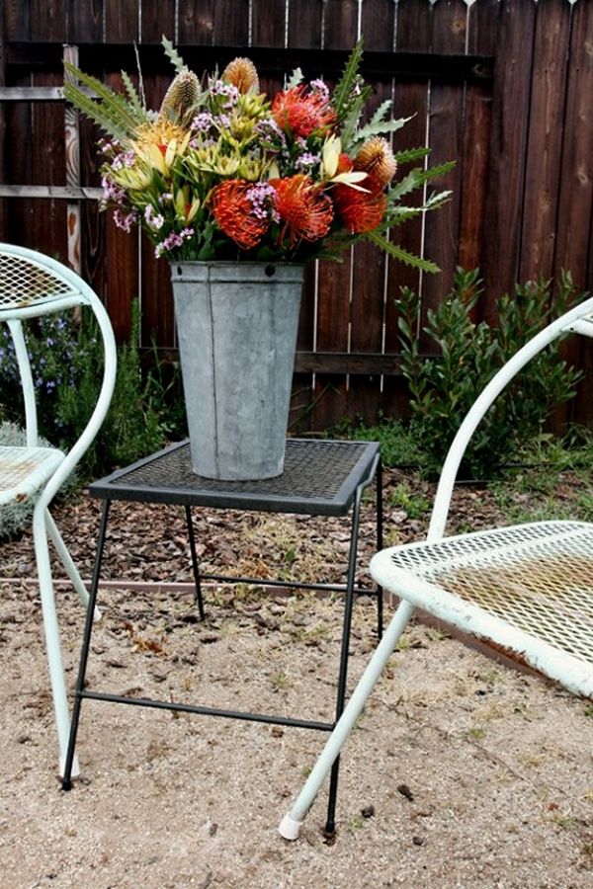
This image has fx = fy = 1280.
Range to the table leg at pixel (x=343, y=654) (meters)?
The depth is 1.741 m.
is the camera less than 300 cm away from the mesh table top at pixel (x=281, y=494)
yes
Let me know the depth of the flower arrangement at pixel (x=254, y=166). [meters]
Roughly 1.668 m from the viewpoint.
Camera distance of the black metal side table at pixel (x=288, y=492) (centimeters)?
Estimated at 175.2 cm.
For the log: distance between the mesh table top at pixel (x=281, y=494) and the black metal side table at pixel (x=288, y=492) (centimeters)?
It comes to 1.7 cm.
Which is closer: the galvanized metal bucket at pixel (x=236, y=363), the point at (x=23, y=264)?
It looks like the galvanized metal bucket at pixel (x=236, y=363) is nearer.
